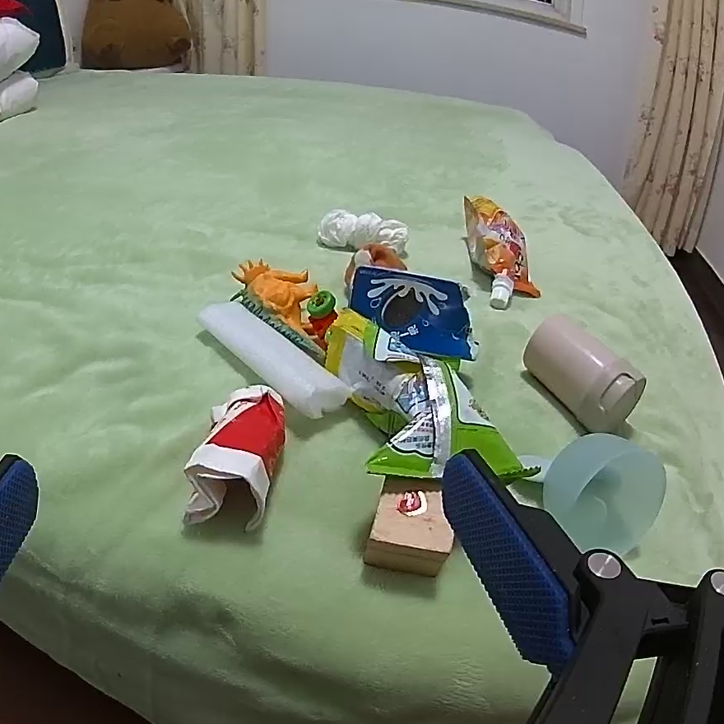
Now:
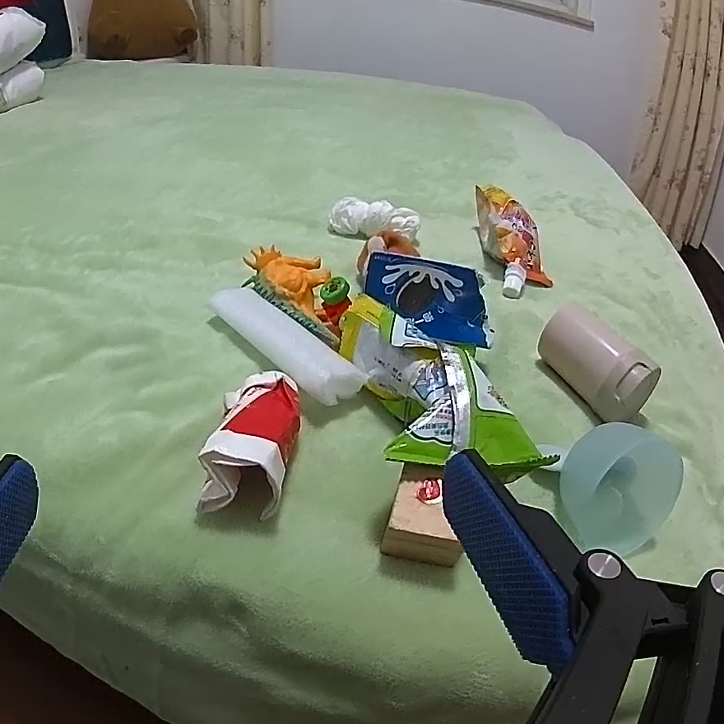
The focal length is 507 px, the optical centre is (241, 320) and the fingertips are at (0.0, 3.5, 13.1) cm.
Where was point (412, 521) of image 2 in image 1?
[392, 533]
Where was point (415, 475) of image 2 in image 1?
[395, 488]
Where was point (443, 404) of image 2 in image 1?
[425, 417]
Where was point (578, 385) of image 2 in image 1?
[563, 395]
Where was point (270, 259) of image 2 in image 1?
[258, 273]
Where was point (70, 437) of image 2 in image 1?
[62, 449]
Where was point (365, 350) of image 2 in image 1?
[350, 364]
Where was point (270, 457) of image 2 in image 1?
[254, 471]
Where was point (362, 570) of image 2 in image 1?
[345, 580]
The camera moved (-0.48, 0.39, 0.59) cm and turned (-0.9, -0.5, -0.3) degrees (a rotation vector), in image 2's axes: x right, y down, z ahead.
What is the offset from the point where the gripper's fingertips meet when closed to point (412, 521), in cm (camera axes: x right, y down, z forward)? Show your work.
In image 1: (392, 533)
Lens distortion: too large to triangulate
Depth by eye ≈ 17.9 cm
Right of the camera ≈ 6.7 cm
Down from the camera ≈ 7.9 cm
From the fingertips = (right, down, depth) − fingertips = (6.7, 7.9, 17.9) − (0.0, 3.5, 13.1) = (6.7, 4.4, 4.8) cm
Between the fingers? no
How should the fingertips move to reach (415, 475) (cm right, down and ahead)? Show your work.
In image 1: (395, 488)
Lens distortion: too large to triangulate
Depth by eye ≈ 19.3 cm
Right of the camera ≈ 7.1 cm
Down from the camera ≈ 6.4 cm
From the fingertips = (right, down, depth) − fingertips = (7.1, 6.4, 19.3) − (0.0, 3.5, 13.1) = (7.1, 2.9, 6.2) cm
Between the fingers? no
